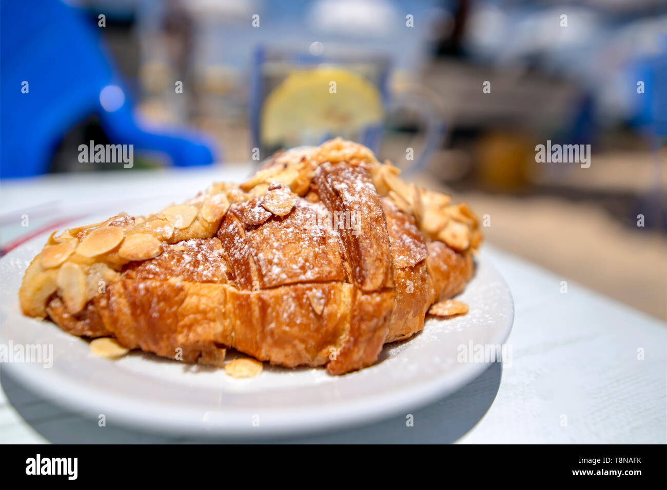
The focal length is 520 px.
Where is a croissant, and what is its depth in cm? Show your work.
Position in the image: (266, 265)
Endpoints: (19, 295), (479, 239)
Size in pixels = sqrt((479 - 19)**2 + (295 - 239)**2) = 463 px
Actual size ~ 15.2 cm
Distance from the camera = focal length * actual size / size in pixels = 520 * 15.2 / 463 = 17.1 cm
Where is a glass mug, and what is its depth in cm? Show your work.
Position in the image: (331, 102)
Endpoints: (250, 86), (444, 123)
Size in pixels = sqrt((444 - 250)**2 + (123 - 86)**2) = 197 px
Actual size ~ 11.8 cm
Distance from the camera = focal length * actual size / size in pixels = 520 * 11.8 / 197 = 31.1 cm
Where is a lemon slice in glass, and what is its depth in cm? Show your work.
Position in the image: (319, 104)
Endpoints: (261, 115), (379, 94)
Size in pixels = sqrt((379 - 261)**2 + (115 - 94)**2) = 120 px
Actual size ~ 7.0 cm
Distance from the camera = focal length * actual size / size in pixels = 520 * 7.0 / 120 = 30.3 cm
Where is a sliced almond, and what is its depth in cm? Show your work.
Position in the image: (72, 286)
Endpoints: (68, 262), (76, 312)
Size in pixels = sqrt((76 - 68)**2 + (312 - 262)**2) = 51 px
Actual size ~ 1.6 cm
Distance from the camera = focal length * actual size / size in pixels = 520 * 1.6 / 51 = 16.3 cm
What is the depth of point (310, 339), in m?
0.164
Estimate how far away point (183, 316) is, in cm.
16.5
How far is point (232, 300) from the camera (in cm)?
16.8
